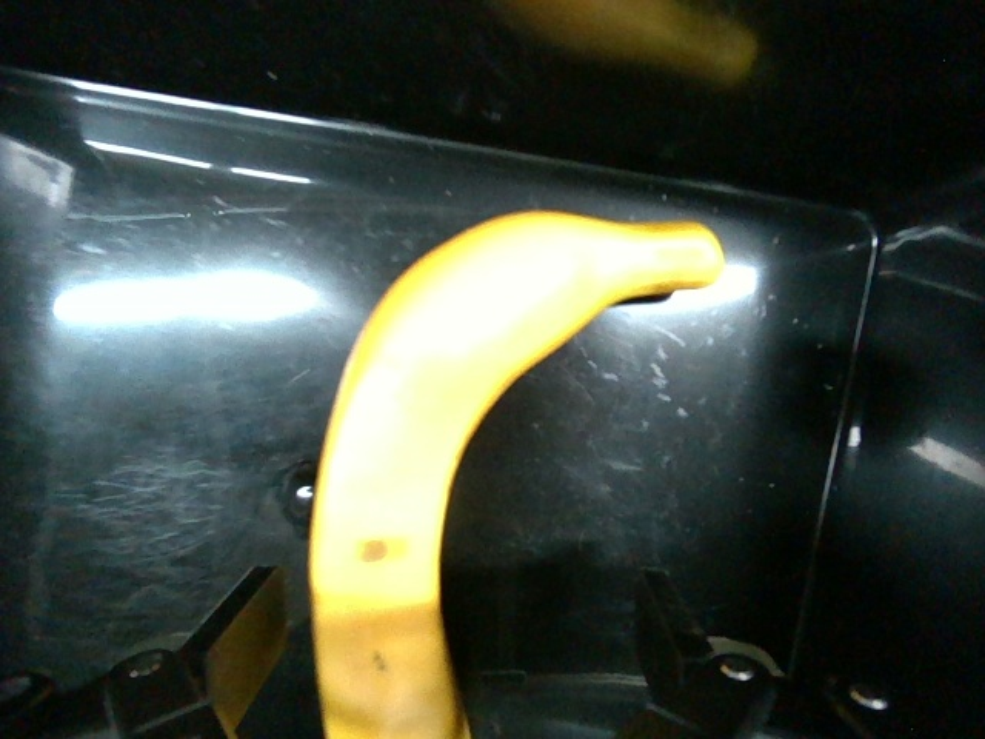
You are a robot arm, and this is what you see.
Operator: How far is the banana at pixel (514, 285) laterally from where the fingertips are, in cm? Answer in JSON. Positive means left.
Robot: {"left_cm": -1.4}
